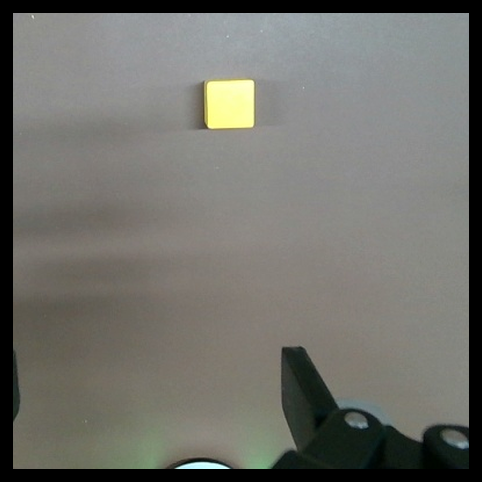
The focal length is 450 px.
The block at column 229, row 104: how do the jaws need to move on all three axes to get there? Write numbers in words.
Right by seven centimetres; up by twelve centimetres; forward by thirty-three centimetres.

